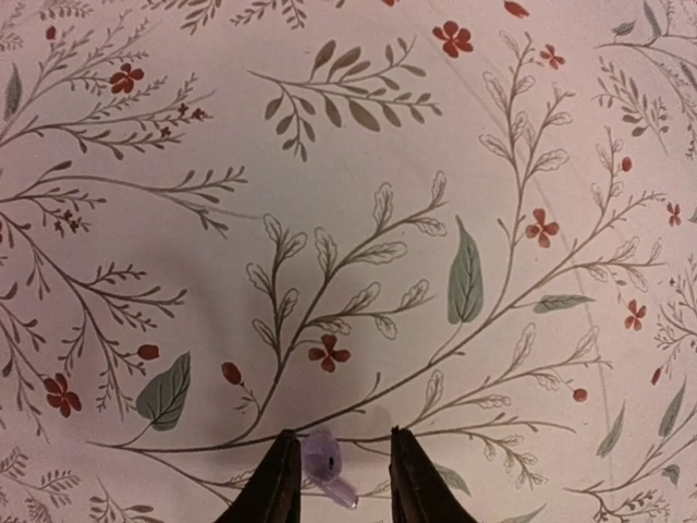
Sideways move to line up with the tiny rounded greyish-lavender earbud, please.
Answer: Lining my fingers up with the tiny rounded greyish-lavender earbud takes a sideways move of 0.8 centimetres left.
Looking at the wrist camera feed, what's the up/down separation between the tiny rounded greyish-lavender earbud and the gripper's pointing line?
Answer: The tool-frame vertical offset from the gripper line to the tiny rounded greyish-lavender earbud comes out to 2.7 centimetres down.
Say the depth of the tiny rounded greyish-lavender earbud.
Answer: From where the picture was taken, the tiny rounded greyish-lavender earbud is about 11.5 centimetres away.
